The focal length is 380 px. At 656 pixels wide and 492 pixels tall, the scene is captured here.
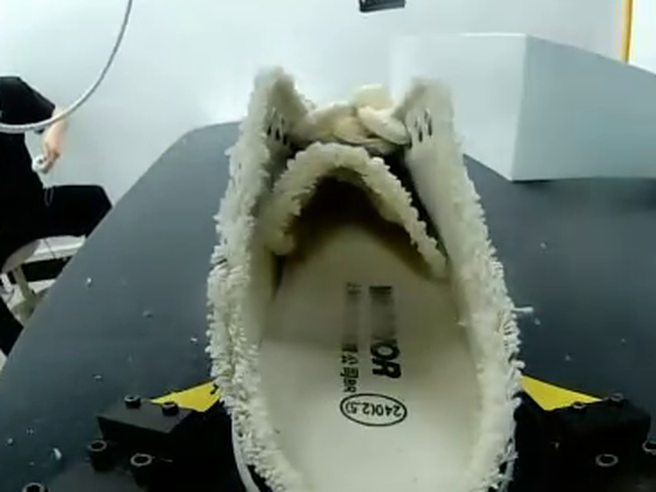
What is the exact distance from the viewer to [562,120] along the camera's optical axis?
0.295 m

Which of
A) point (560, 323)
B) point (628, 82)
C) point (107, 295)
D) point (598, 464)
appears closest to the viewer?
point (598, 464)

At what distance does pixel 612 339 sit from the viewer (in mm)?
133

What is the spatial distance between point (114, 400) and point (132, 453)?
2.70 inches

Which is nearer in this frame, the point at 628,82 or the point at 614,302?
the point at 614,302

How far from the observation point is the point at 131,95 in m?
1.257

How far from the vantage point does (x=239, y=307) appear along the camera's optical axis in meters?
0.088

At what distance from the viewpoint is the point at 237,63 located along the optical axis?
125.9 centimetres

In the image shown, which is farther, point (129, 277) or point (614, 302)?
point (129, 277)

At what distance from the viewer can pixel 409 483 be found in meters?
0.063

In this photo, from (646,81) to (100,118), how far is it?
1.679 metres

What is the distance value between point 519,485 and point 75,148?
1785 millimetres

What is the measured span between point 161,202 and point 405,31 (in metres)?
1.344

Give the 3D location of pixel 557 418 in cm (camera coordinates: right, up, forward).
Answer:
(5.2, -4.0, 6.9)

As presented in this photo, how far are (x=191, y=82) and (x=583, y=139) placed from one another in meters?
1.343

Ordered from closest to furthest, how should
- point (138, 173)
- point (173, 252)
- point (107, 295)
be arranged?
1. point (107, 295)
2. point (173, 252)
3. point (138, 173)

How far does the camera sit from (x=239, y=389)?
0.074 metres

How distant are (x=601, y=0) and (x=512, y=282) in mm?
1897

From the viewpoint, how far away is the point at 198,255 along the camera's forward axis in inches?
8.69

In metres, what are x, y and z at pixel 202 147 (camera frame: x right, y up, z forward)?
(-0.174, 0.133, 0.482)

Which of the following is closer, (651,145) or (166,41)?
(651,145)

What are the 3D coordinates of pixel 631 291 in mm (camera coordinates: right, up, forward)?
(171, -26, 161)

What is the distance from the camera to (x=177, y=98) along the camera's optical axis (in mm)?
1297
